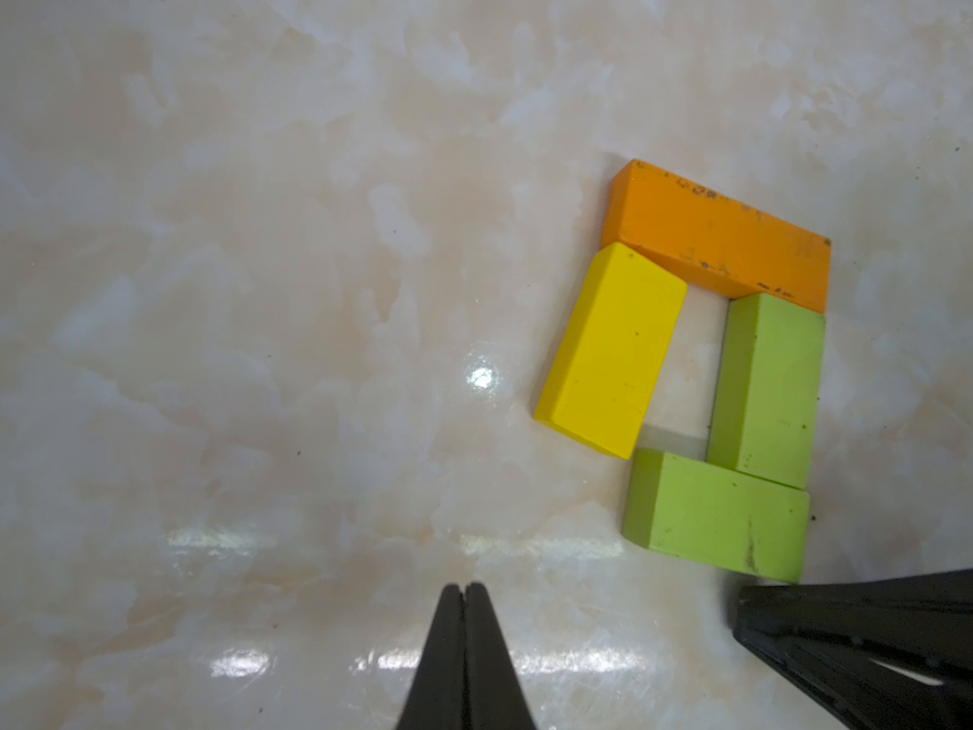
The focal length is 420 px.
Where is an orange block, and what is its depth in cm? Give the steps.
Location: (713, 240)
Edges: (611, 198), (827, 290)
Span in the image = √((827 - 611)² + (290 - 198)²) = 235 px
Actual span ≈ 8.8 cm
Distance from the camera = focal length × actual span / span in the image = 420 × 8.8 / 235 = 15.7 cm
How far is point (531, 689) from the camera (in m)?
0.135
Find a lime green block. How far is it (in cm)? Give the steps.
Location: (705, 514)
Edges: (628, 494), (805, 537)
Span in the image = √((805 - 628)² + (537 - 494)²) = 182 px
Actual span ≈ 6.2 cm
Distance from the camera = focal length × actual span / span in the image = 420 × 6.2 / 182 = 14.3 cm
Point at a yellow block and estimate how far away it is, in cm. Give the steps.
Location: (600, 385)
Edges: (579, 441), (648, 260)
Span in the image = √((648 - 579)² + (441 - 260)²) = 194 px
Actual span ≈ 6.0 cm
Distance from the camera = focal length × actual span / span in the image = 420 × 6.0 / 194 = 13.0 cm
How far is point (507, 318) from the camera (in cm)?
14.3
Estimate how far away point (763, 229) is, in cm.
15.2
